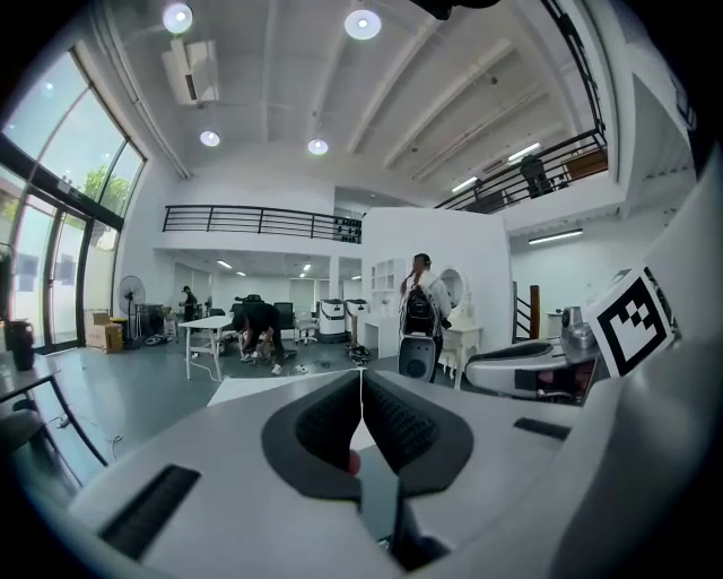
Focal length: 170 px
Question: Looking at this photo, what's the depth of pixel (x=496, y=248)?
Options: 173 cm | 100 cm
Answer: 173 cm

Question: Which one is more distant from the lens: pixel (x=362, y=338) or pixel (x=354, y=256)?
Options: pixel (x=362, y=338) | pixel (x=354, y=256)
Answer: pixel (x=354, y=256)

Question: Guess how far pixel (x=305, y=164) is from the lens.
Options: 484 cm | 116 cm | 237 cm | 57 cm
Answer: 484 cm

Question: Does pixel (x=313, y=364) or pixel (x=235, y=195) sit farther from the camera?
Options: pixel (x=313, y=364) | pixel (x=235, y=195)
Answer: pixel (x=235, y=195)

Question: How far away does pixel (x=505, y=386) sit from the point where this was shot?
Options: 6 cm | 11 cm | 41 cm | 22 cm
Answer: 11 cm

